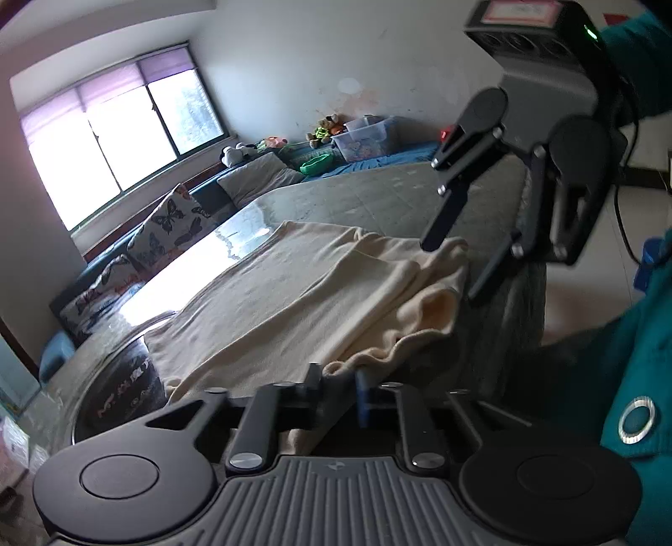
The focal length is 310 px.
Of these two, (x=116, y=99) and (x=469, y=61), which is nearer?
(x=469, y=61)

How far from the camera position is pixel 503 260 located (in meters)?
0.165

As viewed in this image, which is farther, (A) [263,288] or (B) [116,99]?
(B) [116,99]

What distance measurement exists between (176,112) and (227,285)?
312.8cm

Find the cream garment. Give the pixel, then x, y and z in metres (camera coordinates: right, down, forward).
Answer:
[303, 294], at (-0.030, -0.001, 0.271)

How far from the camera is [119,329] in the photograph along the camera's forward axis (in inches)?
17.63

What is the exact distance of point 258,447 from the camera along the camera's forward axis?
0.064 meters

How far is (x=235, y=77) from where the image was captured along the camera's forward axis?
2360 mm

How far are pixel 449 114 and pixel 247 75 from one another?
187.3 centimetres

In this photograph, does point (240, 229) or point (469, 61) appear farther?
point (469, 61)

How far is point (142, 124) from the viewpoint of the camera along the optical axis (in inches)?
87.20

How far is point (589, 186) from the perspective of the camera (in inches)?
4.52

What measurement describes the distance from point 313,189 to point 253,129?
2.648 metres

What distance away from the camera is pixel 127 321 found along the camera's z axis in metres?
0.465

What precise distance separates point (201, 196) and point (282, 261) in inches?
80.51

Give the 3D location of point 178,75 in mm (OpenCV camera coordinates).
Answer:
(-1644, -2278, 2330)

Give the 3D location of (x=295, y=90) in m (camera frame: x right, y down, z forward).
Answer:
(-0.350, -1.727, 2.205)

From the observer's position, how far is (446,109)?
173.1cm
